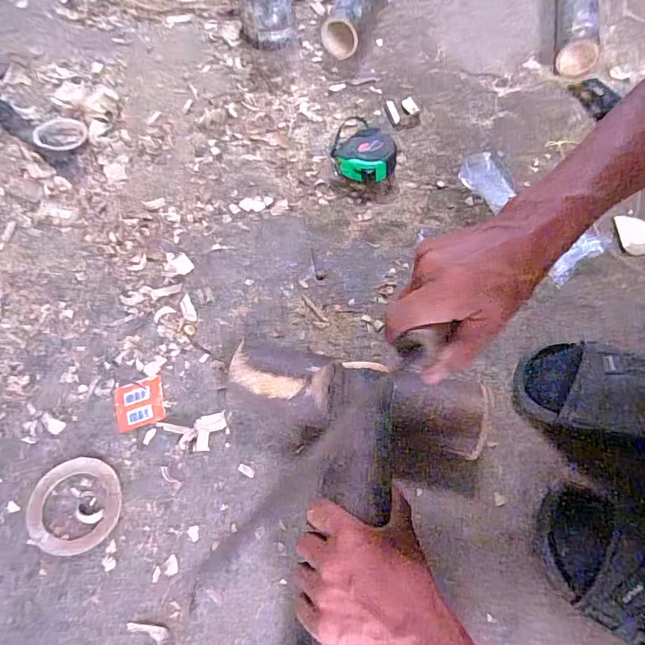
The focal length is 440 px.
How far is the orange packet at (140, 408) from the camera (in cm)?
52.1
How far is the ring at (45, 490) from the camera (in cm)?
46.4
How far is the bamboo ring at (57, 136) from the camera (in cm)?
69.4
